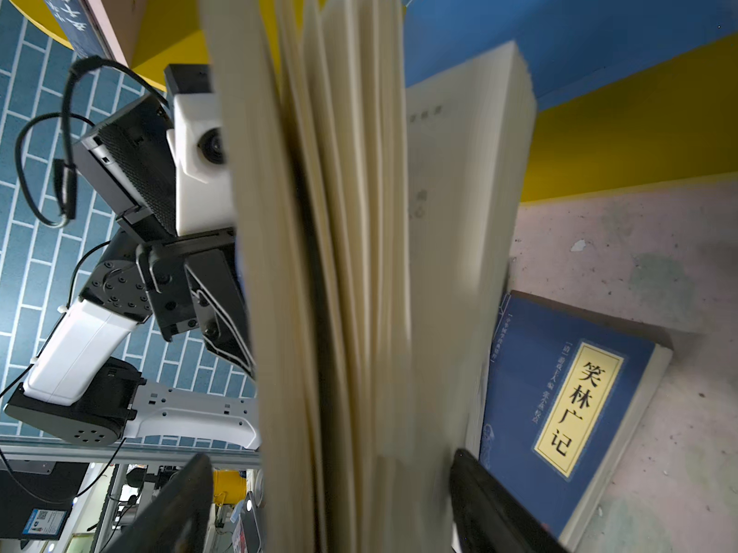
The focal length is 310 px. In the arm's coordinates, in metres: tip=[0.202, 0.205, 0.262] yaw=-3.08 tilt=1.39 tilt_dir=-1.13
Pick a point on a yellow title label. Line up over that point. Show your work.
Yellow title label: at (596, 365)
Going straight down, the gripper lands at: (699, 509)
Error right in the image ~ -0.005 m
Error up in the image ~ 0.084 m
Image right, in the arm's axes = (cos(yaw), sin(yaw)) = (cos(-3.08), sin(-3.08)) = (-0.998, -0.062)
Image up, in the arm's axes = (-sin(yaw), cos(yaw)) = (0.062, -0.998)
Move = error right * image right + error up * image up = -0.005 * (-0.998, -0.062) + 0.084 * (0.062, -0.998) = (0.010, -0.084) m
Target = tip + move = (0.202, 0.205) + (0.010, -0.084) = (0.212, 0.121) m
Length of the move = sqrt(0.010**2 + (-0.084)**2) = 0.085 m
Lined up before the move (within 0.02 m)? 0.085 >= 0.02, so no
